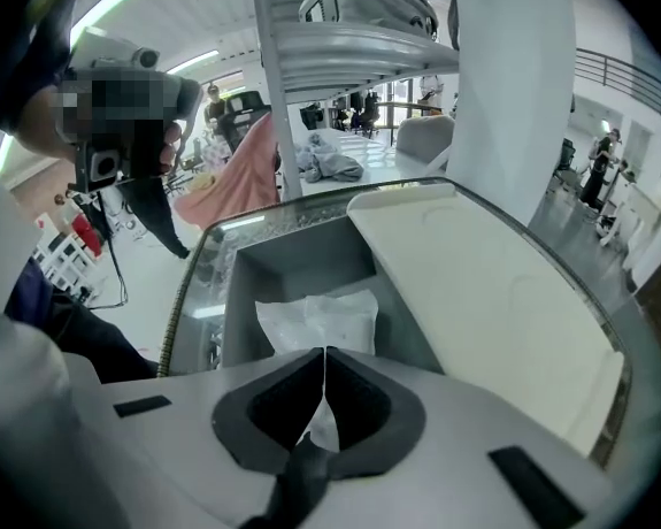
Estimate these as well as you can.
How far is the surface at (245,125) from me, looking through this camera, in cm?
108.0 cm.
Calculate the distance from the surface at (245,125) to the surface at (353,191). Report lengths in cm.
139.8 cm.
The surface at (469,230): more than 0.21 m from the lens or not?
Nope.
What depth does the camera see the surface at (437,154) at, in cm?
58.7 cm.
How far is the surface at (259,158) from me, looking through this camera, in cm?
76.3 cm.
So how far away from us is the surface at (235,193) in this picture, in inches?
31.4 in.
